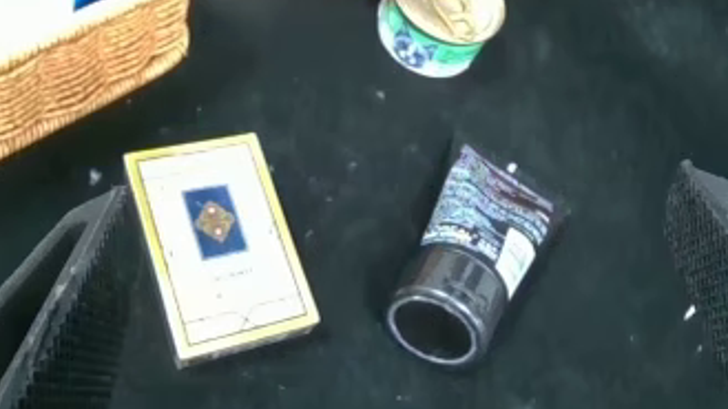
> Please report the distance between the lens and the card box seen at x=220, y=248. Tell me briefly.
The depth is 30.8 cm.
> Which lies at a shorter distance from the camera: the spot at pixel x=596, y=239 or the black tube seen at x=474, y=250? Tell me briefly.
The black tube seen at x=474, y=250 is in front.
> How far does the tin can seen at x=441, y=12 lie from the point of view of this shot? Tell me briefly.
Around 38.1 cm.
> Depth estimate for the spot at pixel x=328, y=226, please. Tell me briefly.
34.0 cm or so.
